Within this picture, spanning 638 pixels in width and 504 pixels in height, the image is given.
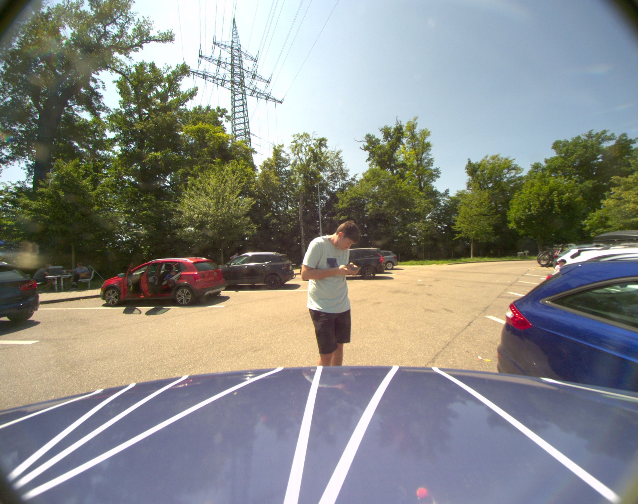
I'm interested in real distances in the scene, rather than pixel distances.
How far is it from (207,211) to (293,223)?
36.5 feet

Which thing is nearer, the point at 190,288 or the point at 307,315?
the point at 307,315

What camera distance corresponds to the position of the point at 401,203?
29823mm

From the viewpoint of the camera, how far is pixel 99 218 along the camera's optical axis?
12.7 meters

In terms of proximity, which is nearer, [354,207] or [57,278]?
[57,278]

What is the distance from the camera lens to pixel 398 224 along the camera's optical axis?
2961 cm

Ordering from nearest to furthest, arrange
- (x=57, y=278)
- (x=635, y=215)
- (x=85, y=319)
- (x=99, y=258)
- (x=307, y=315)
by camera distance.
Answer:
(x=307, y=315) < (x=85, y=319) < (x=57, y=278) < (x=635, y=215) < (x=99, y=258)

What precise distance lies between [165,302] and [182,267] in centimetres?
116

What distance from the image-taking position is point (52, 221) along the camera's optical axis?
11189mm

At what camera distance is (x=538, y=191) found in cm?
2468

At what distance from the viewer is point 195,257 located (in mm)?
20350

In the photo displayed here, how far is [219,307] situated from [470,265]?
2081cm

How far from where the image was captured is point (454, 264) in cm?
2101

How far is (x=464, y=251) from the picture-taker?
34.4 meters

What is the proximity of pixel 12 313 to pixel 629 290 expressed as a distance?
9660 millimetres

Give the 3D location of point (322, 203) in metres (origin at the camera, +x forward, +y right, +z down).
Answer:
(30.31, 0.29, -6.90)

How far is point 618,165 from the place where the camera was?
43548 millimetres

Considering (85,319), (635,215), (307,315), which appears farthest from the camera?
(635,215)

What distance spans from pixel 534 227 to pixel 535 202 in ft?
20.1

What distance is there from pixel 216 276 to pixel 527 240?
50033mm

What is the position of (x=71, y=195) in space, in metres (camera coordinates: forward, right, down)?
(11.98, -13.30, -3.17)

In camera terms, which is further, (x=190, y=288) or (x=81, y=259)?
(x=81, y=259)

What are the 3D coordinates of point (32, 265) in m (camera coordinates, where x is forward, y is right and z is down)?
(15.71, -20.18, 0.81)
